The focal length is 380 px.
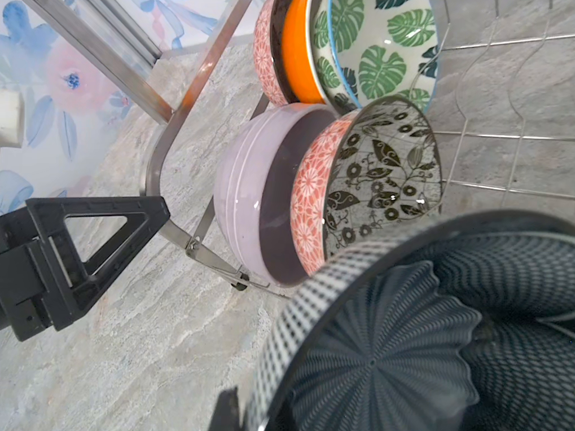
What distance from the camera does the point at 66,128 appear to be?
0.647 meters

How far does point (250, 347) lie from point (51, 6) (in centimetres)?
27.8

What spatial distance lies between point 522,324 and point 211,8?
60.7 centimetres

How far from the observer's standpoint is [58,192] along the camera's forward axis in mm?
652

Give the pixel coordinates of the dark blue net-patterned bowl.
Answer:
(446, 371)

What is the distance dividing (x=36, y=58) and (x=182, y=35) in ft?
0.814

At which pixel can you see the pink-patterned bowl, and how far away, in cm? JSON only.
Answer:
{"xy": [262, 44], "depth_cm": 27.4}

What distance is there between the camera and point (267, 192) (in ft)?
0.675

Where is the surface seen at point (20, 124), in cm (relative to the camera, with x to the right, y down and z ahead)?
(-18.1, -5.7, 23.9)

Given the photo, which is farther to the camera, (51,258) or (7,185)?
(7,185)

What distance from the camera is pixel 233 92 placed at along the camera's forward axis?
0.519 metres

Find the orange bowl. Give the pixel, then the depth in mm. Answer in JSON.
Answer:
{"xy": [296, 52], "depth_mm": 259}

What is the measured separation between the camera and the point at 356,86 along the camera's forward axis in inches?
12.43

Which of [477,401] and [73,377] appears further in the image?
[73,377]

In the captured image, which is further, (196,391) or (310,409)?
(196,391)

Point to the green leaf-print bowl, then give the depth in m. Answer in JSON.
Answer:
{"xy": [379, 26], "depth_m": 0.318}

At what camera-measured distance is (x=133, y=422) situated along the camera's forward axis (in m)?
0.364

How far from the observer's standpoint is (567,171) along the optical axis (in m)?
0.279

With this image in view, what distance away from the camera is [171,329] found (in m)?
0.390

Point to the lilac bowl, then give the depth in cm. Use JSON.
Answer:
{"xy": [246, 184], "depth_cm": 20.9}

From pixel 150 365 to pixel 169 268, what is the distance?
98mm

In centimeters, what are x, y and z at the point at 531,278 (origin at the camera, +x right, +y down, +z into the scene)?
(6.5, 1.6, 11.0)
